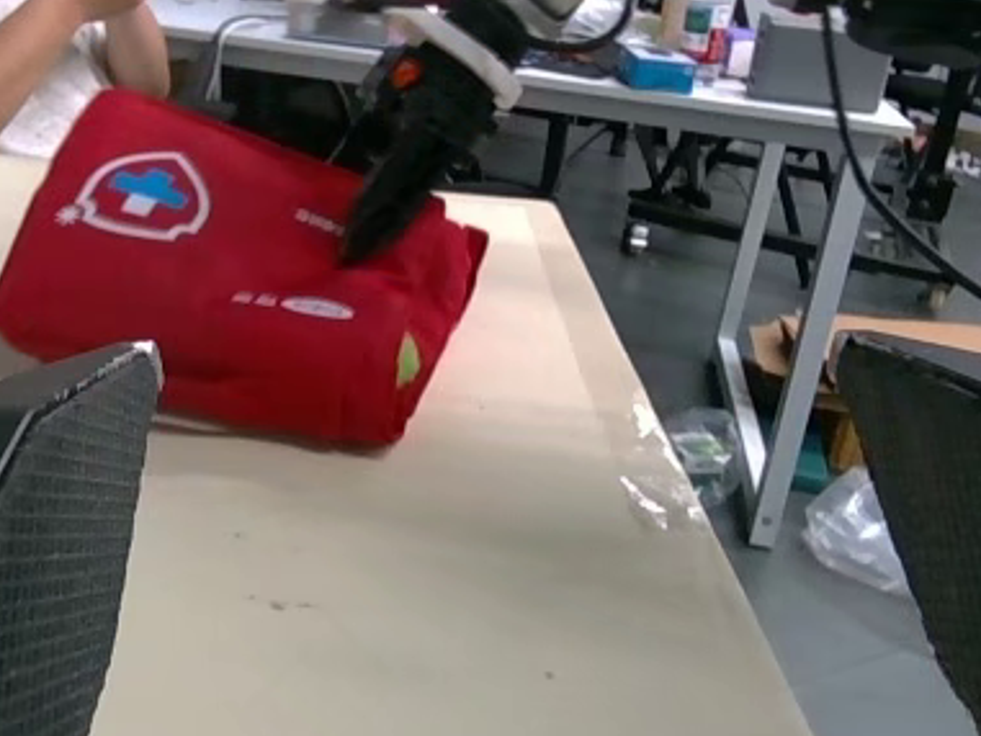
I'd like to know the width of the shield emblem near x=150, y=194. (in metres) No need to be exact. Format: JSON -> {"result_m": 0.05}
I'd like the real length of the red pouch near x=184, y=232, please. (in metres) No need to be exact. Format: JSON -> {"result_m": 0.18}
